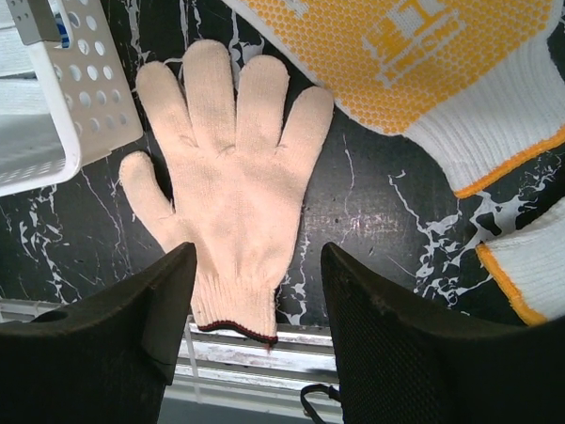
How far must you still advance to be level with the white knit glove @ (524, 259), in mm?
33 millimeters
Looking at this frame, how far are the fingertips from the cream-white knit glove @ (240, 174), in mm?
107 millimeters
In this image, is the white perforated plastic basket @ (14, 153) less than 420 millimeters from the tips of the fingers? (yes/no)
Yes
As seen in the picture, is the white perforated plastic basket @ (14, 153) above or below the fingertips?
Above
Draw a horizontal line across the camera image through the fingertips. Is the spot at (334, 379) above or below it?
Below
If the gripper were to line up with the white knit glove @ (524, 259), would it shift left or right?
Right
